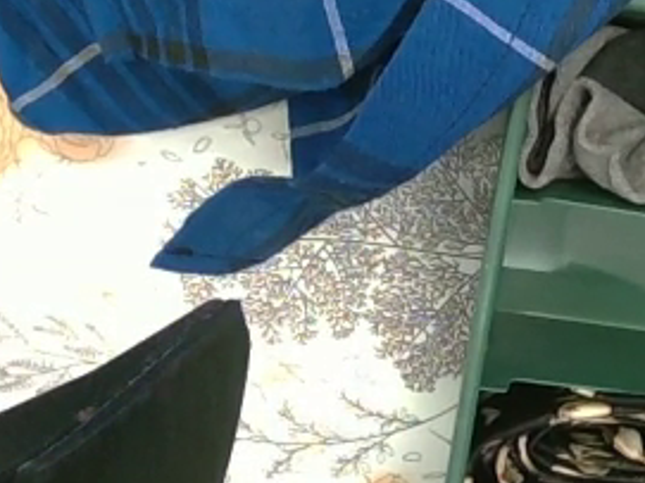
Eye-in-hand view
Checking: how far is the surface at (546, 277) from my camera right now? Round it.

35 cm

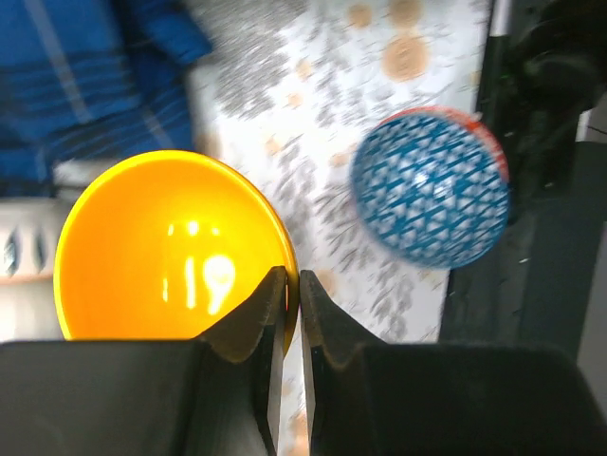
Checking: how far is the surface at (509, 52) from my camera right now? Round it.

32 cm

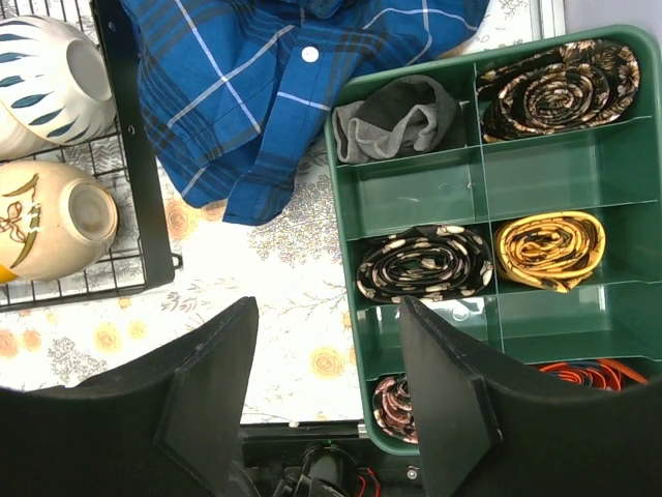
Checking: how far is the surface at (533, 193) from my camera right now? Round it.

37 cm

